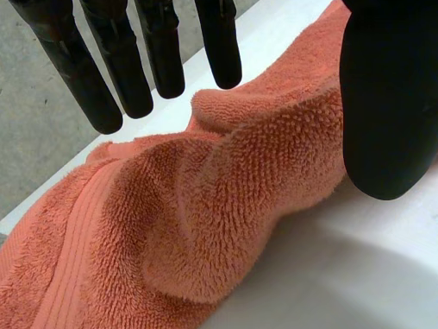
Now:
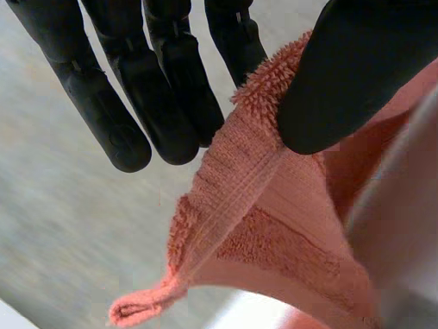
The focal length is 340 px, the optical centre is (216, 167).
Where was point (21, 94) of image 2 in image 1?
out of view
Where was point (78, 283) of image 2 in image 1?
out of view
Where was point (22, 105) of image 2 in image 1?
out of view
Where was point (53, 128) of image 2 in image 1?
out of view
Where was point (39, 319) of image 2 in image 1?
out of view
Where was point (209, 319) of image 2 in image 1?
out of view
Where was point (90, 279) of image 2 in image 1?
out of view
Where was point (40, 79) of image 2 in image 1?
out of view
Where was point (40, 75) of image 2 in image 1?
out of view
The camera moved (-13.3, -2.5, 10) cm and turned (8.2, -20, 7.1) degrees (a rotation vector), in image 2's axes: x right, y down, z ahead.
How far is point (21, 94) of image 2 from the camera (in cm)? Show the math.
Same point in image 1: out of view, so can't triangulate
Estimated depth ≈ 46.8 cm
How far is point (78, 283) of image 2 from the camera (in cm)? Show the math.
Same point in image 1: out of view, so can't triangulate
Estimated depth ≈ 49.0 cm
